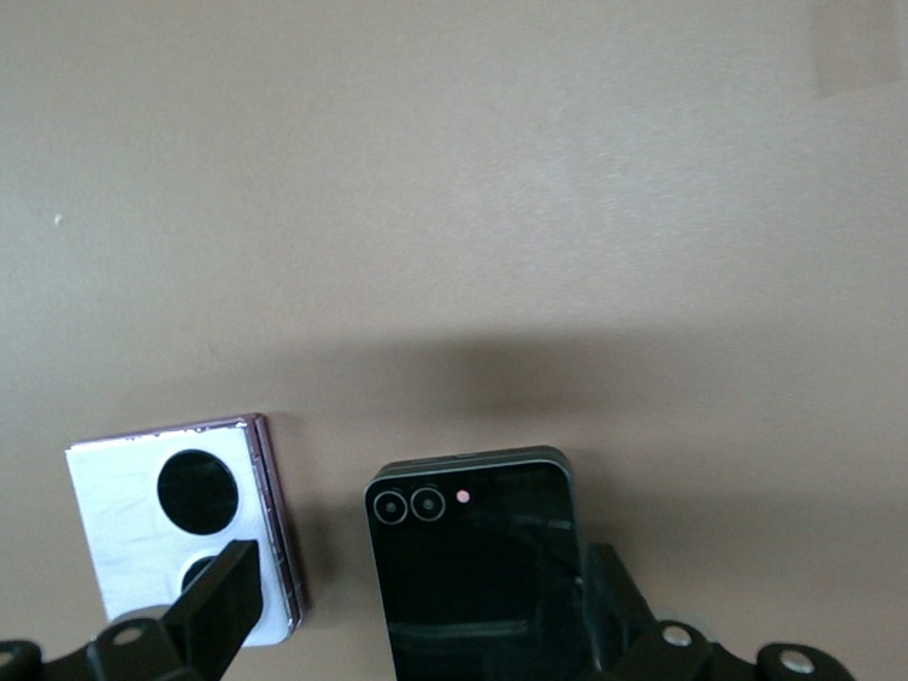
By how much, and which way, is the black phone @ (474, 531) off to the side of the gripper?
0.016 metres right

